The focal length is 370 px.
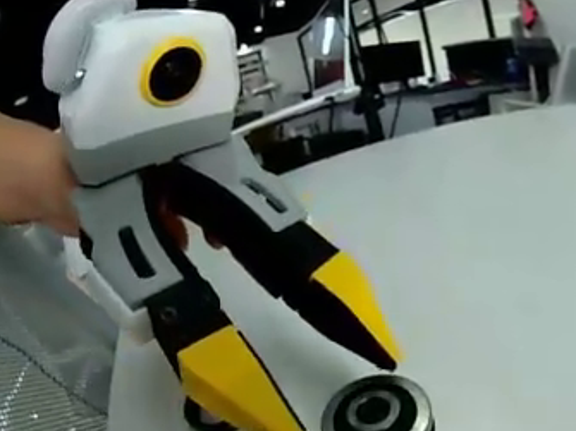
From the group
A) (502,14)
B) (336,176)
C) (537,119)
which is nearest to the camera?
(336,176)

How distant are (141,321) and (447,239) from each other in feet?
0.723

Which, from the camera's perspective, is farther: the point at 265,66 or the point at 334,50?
the point at 265,66

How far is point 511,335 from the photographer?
144 mm

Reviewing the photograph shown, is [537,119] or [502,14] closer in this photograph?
[537,119]

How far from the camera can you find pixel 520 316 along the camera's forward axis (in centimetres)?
15.3

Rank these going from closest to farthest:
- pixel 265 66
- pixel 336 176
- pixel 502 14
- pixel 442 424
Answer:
pixel 442 424
pixel 336 176
pixel 502 14
pixel 265 66

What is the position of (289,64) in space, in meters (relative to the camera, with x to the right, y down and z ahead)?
(-0.080, -2.047, 4.662)

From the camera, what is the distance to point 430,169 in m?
0.438

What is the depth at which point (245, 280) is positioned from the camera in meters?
0.292

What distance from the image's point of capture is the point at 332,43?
2.398 ft

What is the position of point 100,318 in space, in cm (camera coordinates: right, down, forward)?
(-19.1, 8.8, 31.9)

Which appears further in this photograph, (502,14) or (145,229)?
(502,14)

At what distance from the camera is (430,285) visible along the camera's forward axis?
0.675 feet

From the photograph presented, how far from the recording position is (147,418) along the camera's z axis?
17.5cm

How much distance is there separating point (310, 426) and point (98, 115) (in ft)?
0.492

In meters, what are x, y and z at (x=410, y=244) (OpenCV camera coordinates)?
(0.091, 0.021, 0.262)

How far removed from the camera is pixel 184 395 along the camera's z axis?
183 mm

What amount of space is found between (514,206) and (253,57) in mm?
4854

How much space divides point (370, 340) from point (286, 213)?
0.063 meters

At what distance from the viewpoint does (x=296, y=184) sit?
0.547 metres

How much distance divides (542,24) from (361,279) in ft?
8.732
